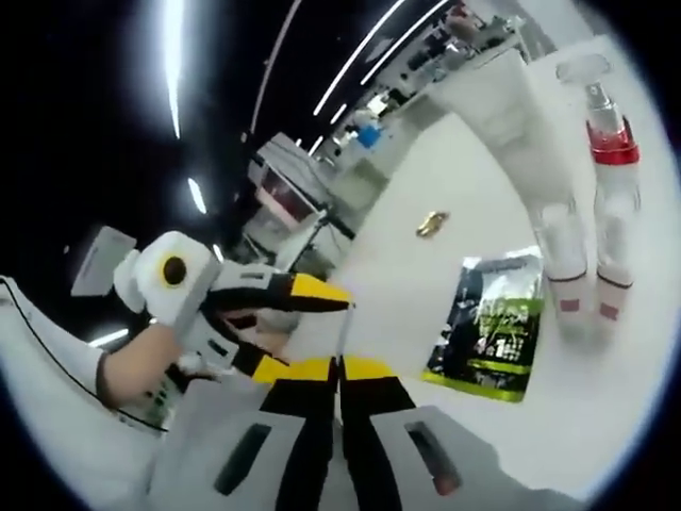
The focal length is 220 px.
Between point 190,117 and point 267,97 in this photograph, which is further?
point 267,97

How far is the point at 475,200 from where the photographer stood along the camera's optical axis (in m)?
0.32

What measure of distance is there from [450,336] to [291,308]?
0.555ft

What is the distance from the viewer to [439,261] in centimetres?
31.4

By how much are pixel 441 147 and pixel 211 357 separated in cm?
78.4

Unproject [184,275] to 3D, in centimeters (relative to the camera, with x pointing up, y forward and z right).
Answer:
(-1.5, 15.1, -12.2)

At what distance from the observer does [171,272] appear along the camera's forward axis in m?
0.14

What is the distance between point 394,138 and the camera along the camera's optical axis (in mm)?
2339

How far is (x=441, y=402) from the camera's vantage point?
165mm

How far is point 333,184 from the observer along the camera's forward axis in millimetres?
3657

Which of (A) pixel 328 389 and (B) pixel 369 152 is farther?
(B) pixel 369 152

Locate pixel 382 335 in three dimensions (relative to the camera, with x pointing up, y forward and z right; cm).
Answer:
(-11.6, 31.2, 6.7)

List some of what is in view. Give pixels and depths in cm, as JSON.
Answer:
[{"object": "green packet", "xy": [495, 325], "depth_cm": 17.0}]

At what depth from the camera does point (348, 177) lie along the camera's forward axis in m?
3.49

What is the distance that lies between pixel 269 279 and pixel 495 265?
24.0 centimetres

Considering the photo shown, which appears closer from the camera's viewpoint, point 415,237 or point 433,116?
point 415,237

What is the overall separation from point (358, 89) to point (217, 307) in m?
5.00

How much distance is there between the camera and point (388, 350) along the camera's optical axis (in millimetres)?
279
